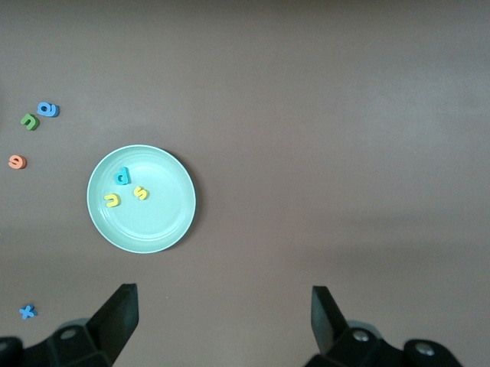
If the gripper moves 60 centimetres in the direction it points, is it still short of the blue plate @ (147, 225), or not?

nope

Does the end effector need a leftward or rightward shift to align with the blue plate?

left

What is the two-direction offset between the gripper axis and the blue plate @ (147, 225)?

left: 17.2 centimetres, down: 6.3 centimetres

